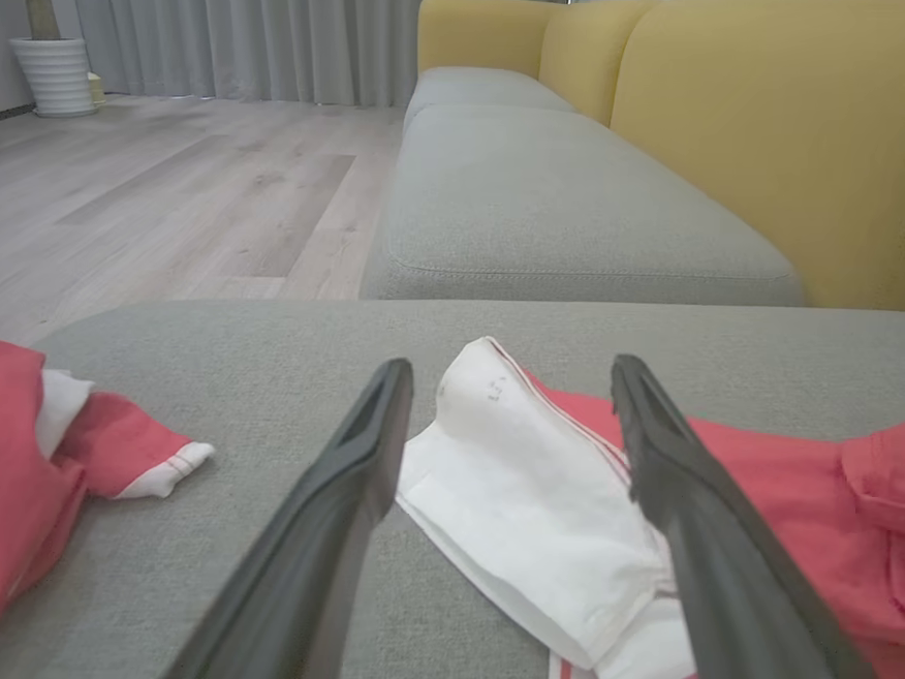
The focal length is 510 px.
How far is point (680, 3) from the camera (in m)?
1.211
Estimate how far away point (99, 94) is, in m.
2.803
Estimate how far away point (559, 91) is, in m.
2.126
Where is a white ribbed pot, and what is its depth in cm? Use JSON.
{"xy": [59, 73], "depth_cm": 246.6}
